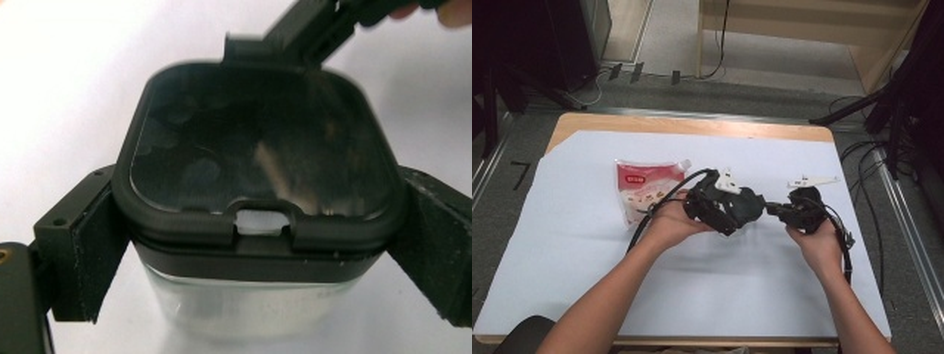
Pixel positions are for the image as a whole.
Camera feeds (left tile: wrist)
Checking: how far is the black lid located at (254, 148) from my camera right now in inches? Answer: around 3.4 in
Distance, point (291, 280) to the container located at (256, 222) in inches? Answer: around 0.8 in
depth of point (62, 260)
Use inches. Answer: around 2.7 in
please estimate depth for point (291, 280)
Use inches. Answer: around 3.4 in
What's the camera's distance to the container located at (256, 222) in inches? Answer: around 3.0 in
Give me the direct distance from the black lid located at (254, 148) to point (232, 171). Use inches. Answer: around 0.4 in
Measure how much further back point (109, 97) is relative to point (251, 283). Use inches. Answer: around 5.0 in
